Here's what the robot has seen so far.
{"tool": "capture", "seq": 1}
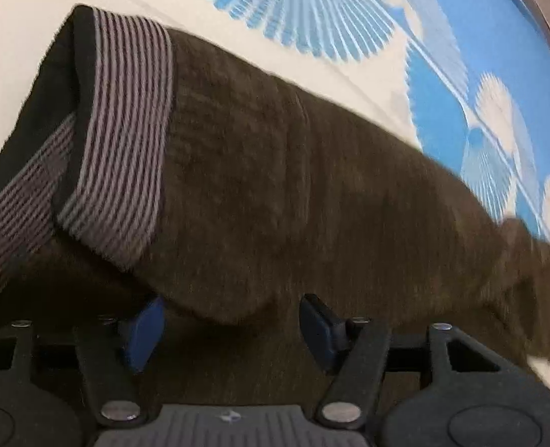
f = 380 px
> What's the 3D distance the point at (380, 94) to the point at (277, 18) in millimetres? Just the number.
122
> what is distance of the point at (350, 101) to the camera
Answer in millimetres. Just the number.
300
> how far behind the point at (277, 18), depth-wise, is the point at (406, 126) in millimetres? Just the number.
82
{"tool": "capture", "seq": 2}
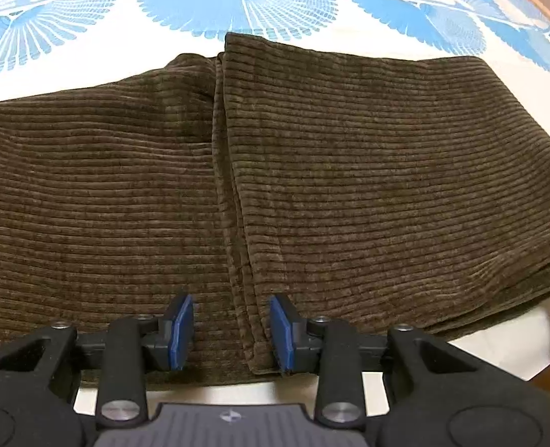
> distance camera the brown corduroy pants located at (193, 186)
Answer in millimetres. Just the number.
250
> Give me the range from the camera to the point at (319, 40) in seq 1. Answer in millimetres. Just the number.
286
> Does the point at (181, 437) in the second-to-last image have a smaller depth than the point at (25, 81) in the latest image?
yes
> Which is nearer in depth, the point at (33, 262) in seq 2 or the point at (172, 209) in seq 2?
point at (33, 262) in seq 2
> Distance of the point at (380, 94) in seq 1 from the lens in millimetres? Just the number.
325
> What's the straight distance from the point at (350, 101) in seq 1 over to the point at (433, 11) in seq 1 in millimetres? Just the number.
269
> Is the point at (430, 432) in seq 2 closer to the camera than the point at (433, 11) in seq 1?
yes
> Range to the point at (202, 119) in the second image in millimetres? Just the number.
273
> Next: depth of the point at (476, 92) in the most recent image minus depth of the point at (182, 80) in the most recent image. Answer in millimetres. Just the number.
62
